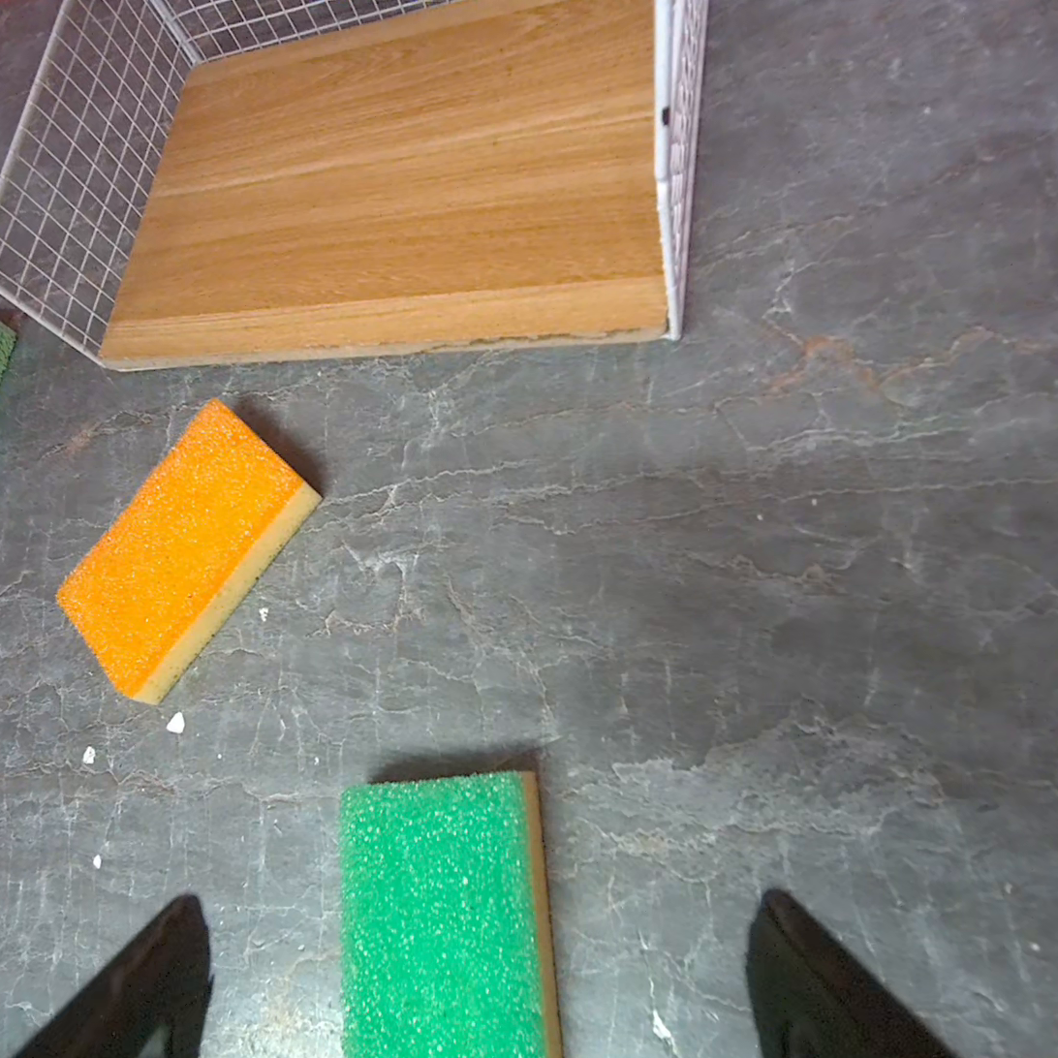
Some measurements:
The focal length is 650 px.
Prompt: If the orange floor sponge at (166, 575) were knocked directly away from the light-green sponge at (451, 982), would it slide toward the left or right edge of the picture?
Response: Left

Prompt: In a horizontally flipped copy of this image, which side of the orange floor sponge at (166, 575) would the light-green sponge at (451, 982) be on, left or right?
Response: Left

